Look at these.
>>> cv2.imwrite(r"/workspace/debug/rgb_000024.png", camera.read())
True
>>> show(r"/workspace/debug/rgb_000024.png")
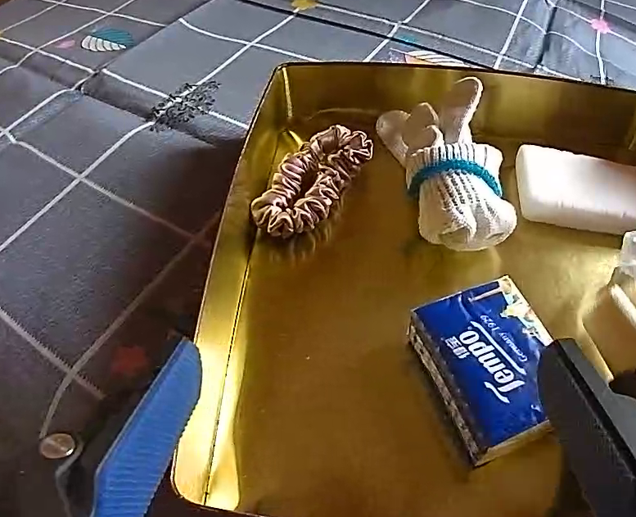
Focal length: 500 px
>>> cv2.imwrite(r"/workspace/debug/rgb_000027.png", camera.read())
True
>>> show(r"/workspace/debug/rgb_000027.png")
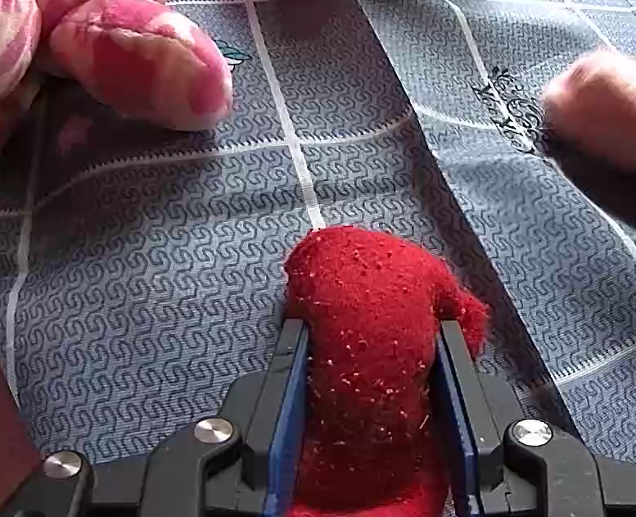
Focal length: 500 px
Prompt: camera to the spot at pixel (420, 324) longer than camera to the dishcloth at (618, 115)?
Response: No

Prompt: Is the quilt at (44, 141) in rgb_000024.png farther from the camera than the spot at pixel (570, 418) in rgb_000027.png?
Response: Yes

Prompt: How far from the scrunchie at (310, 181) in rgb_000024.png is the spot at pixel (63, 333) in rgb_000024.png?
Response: 6.5 inches

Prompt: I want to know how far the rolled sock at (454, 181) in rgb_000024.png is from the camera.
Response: 9.5 inches

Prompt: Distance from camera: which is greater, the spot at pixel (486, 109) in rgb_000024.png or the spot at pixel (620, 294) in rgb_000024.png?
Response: The spot at pixel (486, 109) in rgb_000024.png

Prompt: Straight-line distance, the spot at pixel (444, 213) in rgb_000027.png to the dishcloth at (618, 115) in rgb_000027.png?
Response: 3.1 inches

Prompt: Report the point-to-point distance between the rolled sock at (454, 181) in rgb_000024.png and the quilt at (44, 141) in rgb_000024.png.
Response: 11.6 inches

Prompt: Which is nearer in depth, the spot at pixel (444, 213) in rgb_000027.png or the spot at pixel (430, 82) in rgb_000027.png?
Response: The spot at pixel (444, 213) in rgb_000027.png

